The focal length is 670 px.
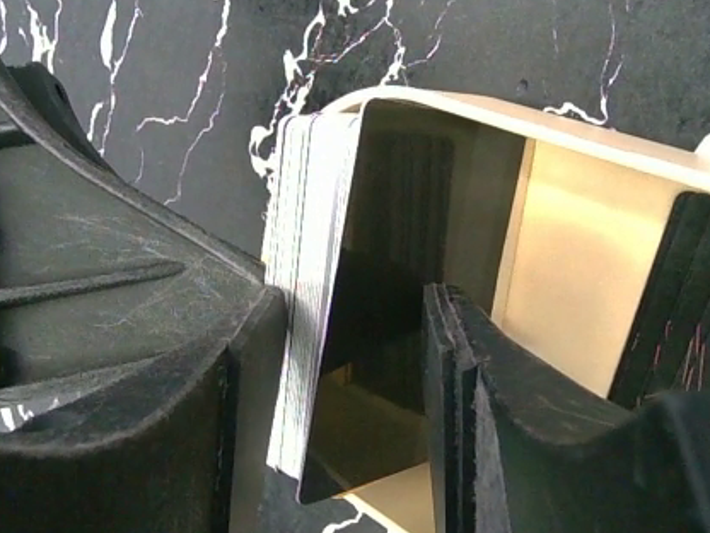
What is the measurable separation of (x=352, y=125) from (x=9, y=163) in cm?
8.4

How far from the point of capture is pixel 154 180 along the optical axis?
0.896 ft

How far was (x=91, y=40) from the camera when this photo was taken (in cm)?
28.7

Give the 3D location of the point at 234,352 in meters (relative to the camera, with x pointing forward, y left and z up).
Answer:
(0.100, 0.017, -0.012)

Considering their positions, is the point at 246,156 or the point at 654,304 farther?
the point at 246,156

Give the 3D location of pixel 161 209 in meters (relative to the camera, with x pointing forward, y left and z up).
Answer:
(0.164, 0.047, 0.014)

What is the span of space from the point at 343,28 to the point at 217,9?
0.059m

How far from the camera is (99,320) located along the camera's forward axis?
0.523ft

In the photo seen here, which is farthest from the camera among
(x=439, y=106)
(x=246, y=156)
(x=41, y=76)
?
(x=246, y=156)

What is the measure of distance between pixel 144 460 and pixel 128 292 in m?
0.109

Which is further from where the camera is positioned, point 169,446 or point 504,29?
point 504,29

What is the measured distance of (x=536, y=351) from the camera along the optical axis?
17.4 cm

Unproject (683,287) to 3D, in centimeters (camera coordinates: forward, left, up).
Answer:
(14.3, -7.2, -0.5)

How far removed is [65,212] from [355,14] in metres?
0.100

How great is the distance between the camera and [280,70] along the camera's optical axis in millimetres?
220

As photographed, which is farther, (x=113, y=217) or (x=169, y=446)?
(x=113, y=217)

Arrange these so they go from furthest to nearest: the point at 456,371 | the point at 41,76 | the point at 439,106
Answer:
the point at 41,76 → the point at 439,106 → the point at 456,371

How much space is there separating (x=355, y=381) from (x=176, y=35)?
0.166 m

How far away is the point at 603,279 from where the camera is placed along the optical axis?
0.159 metres

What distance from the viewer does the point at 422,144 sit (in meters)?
0.140

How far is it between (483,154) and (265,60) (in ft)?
0.338

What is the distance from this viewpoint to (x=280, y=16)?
21.6 cm

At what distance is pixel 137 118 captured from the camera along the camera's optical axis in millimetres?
274
